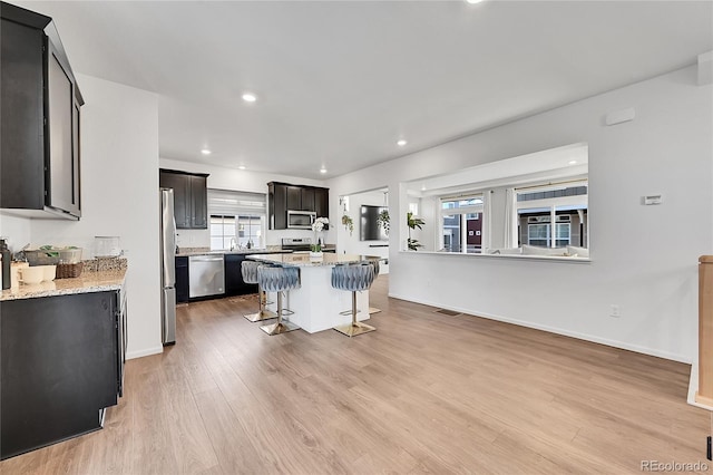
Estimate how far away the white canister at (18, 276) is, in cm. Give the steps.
Opposite edges: (16, 262), (15, 290)
True size ~ 17.9 cm
Size in the image = sqrt((16 - 15)**2 + (290 - 262)**2) = 28 px
Focal length ~ 290 px
Distance from the camera = focal length * true size / size in the image = 290 * 17.9 / 28 = 185.4 cm
